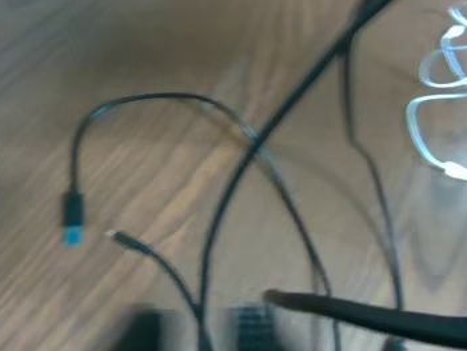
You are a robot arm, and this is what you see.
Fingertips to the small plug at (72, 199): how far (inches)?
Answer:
Close to 10.5 in.
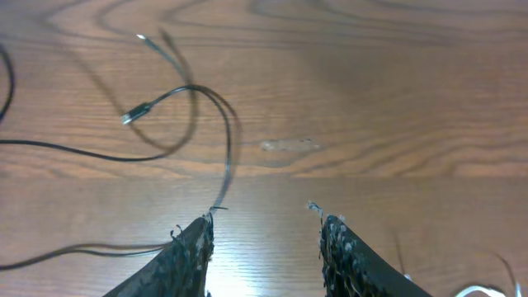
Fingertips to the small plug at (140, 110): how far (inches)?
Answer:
Close to 14.1 in.
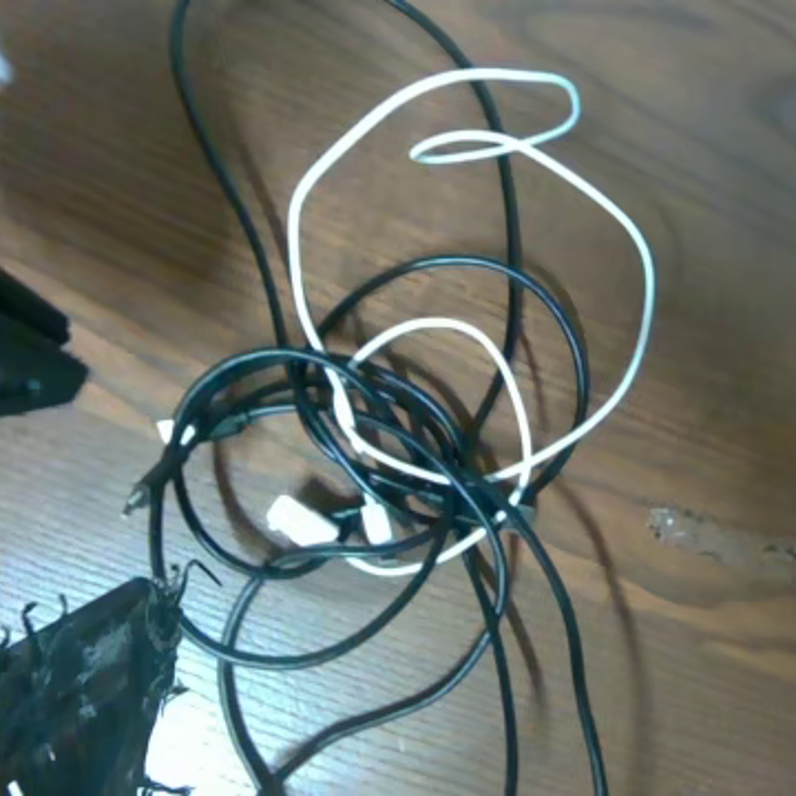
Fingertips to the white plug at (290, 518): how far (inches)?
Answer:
Close to 8.6 in.
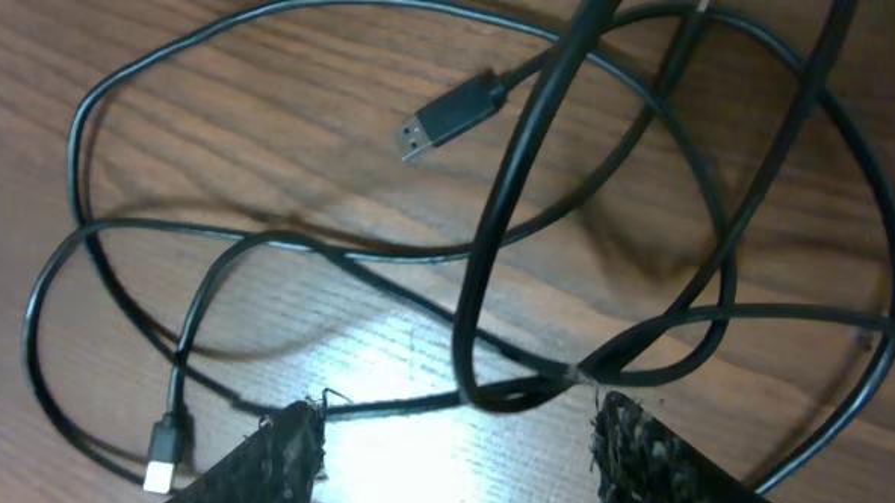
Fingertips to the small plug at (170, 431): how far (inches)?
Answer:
Close to 7.5 in.
